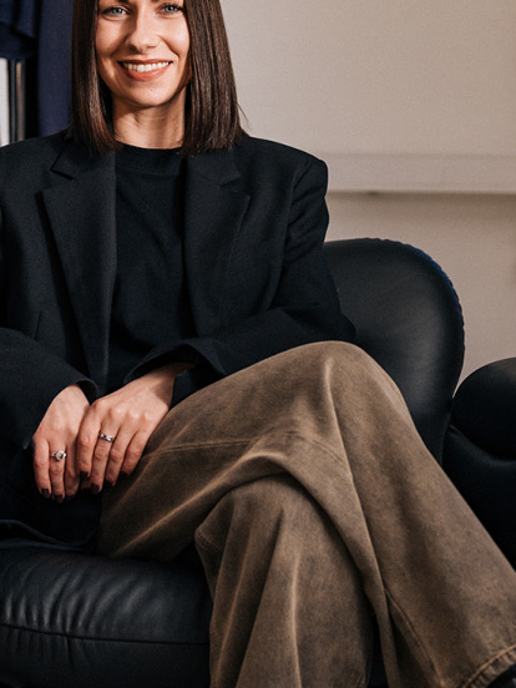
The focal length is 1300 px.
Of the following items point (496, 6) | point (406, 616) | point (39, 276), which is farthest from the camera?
point (496, 6)

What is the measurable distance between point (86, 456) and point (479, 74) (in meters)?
3.15

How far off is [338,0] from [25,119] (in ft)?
4.62

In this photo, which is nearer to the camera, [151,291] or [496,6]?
[151,291]

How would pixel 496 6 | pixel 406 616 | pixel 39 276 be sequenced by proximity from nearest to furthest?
1. pixel 406 616
2. pixel 39 276
3. pixel 496 6

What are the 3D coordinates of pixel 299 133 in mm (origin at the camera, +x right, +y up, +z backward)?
(144, 726, -4508)

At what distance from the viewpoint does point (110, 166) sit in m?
1.82

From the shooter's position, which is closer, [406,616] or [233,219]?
[406,616]

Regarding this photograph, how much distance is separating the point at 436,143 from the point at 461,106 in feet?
0.48

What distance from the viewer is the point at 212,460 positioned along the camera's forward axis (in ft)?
4.68

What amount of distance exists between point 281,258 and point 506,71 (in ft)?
9.01

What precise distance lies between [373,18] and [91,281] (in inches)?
114

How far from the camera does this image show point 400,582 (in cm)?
129

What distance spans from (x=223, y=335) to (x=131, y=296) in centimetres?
16

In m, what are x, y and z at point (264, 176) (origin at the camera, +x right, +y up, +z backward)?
(0.01, 0.24, -1.88)

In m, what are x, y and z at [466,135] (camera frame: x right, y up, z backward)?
(0.70, 0.70, -4.37)

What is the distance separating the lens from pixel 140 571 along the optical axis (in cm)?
143

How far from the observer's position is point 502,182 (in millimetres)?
4232

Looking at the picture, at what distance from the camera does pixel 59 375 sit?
5.18ft

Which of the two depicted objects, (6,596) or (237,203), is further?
(237,203)

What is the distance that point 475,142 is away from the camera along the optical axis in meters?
4.37

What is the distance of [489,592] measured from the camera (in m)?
1.25

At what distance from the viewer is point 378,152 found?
436 centimetres
